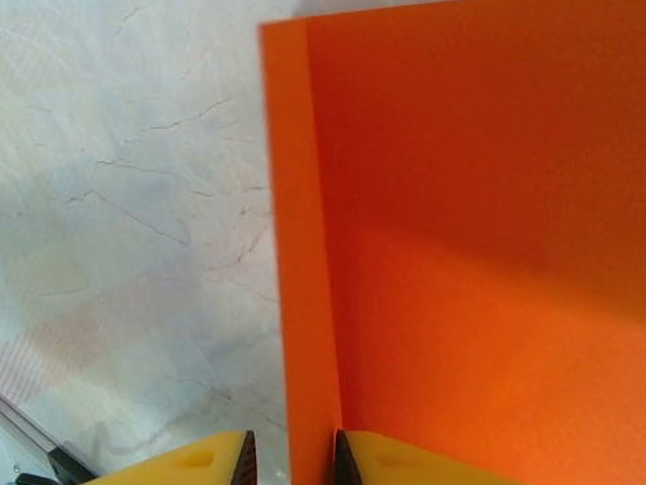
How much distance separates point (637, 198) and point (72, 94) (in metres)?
0.19

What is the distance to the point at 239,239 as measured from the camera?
0.17m

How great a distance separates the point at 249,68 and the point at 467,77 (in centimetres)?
6.1

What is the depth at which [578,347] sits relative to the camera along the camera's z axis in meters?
0.11

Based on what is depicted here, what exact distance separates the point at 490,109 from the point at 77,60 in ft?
0.50

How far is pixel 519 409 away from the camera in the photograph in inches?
4.68

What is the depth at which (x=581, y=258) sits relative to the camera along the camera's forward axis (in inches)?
3.91

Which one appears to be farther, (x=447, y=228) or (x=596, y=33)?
(x=447, y=228)

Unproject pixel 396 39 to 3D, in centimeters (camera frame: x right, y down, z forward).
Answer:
(1.4, -3.9, 10.5)

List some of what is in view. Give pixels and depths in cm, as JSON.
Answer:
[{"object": "plane", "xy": [509, 268], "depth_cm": 10.8}]

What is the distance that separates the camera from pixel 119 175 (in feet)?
0.65

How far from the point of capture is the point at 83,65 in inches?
7.30

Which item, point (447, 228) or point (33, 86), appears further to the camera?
point (33, 86)

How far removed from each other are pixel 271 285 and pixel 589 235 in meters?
0.10

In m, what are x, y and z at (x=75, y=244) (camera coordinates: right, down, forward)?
(-0.120, 0.001, 0.250)

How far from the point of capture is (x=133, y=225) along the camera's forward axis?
0.681 feet

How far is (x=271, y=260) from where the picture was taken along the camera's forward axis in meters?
0.16

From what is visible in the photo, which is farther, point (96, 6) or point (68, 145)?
point (68, 145)
